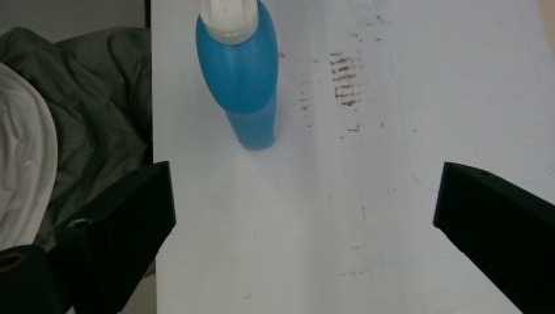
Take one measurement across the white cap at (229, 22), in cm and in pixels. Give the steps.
Physical size: about 3.1 cm
Opposite edges: (203, 22), (257, 22)
Apparent size = 257 - 203 = 54 px
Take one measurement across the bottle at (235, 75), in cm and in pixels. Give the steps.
Physical size: about 4.9 cm
Opposite edges: (203, 75), (276, 75)
Apparent size = 276 - 203 = 73 px
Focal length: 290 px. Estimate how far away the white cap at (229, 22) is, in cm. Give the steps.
Depth = focal length * physical size / apparent size = 290 * 3.1 / 54 = 16.6 cm
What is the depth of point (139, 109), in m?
0.46
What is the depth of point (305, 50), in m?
0.36
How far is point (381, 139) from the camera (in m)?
0.34
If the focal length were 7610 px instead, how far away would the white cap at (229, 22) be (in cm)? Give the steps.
Depth = focal length * physical size / apparent size = 7610 * 3.1 / 54 = 436.9 cm
